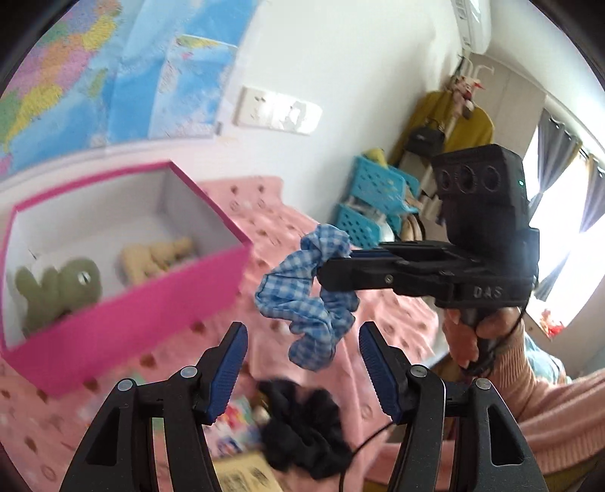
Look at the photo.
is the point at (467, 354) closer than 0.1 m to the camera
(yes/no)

no

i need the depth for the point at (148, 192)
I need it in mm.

Its depth is about 320 mm.

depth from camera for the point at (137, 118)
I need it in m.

0.239 m.

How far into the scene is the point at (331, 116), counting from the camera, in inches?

Close to 22.7 in.

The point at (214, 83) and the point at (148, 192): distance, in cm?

Approximately 22.6 cm.

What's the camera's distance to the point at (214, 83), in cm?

Around 29.7 cm.

